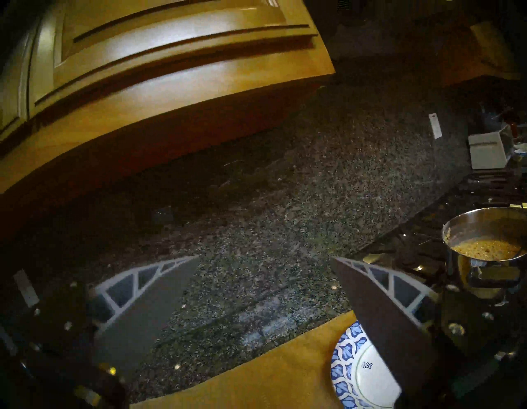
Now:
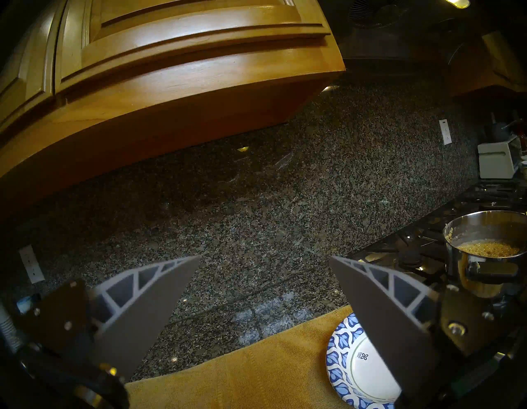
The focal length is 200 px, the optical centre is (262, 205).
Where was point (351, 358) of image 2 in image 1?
[356, 368]
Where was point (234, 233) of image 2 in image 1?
[228, 244]
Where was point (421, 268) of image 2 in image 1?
[419, 268]
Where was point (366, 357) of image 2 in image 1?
[370, 366]
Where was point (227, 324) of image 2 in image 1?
[227, 338]
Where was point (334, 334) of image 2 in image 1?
[338, 346]
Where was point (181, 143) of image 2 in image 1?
[167, 156]
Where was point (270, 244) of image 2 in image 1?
[266, 252]
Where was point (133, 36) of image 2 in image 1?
[106, 50]
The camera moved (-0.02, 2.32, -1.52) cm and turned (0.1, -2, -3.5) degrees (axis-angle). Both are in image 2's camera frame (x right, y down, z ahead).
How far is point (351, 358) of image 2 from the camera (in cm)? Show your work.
Same point in image 1: (356, 368)
Lens distortion: too large to triangulate
Estimated depth ~ 28.1 cm
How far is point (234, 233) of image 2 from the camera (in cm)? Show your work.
Same point in image 1: (228, 244)
Lens distortion: small
Without the rotation = (228, 244) rotated by (-0.1, 2, 3.5) degrees = (233, 242)
Shift in y = 242 - 233 = 9 px, too small to triangulate
Estimated depth ~ 55.8 cm
